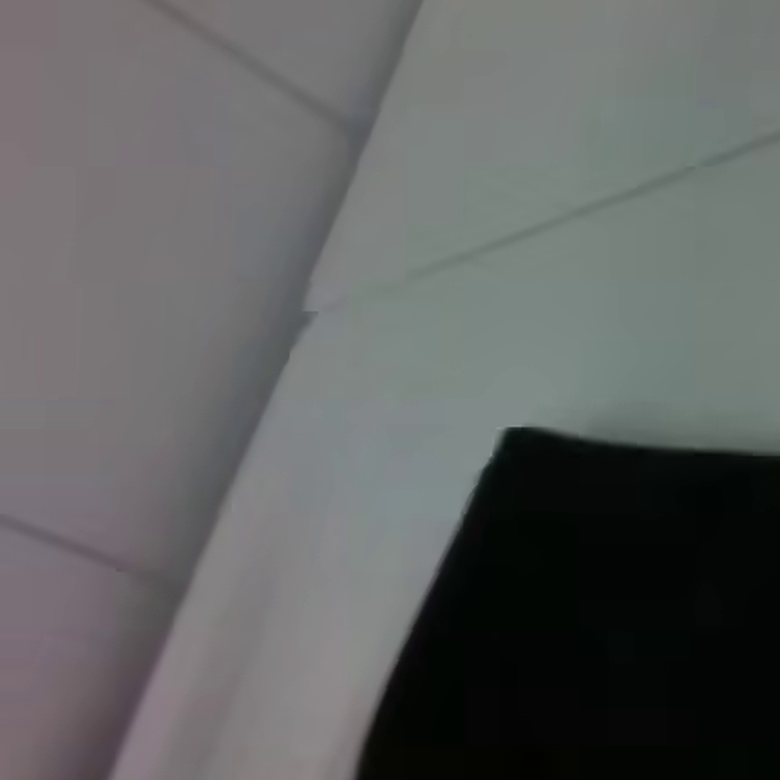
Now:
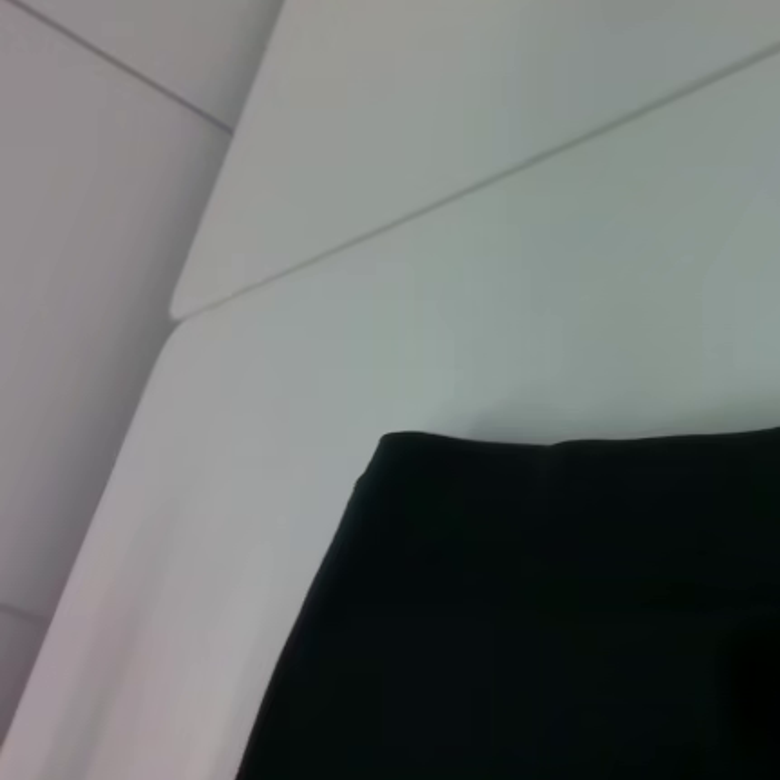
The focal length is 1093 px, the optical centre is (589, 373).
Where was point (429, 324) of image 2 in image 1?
[552, 333]
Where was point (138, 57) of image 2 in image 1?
[285, 64]
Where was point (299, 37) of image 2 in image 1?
[434, 49]
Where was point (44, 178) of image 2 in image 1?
[197, 175]
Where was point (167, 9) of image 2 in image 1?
[313, 20]
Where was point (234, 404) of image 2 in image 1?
[364, 395]
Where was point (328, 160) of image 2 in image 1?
[459, 169]
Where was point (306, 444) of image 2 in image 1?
[432, 437]
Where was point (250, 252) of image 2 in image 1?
[382, 253]
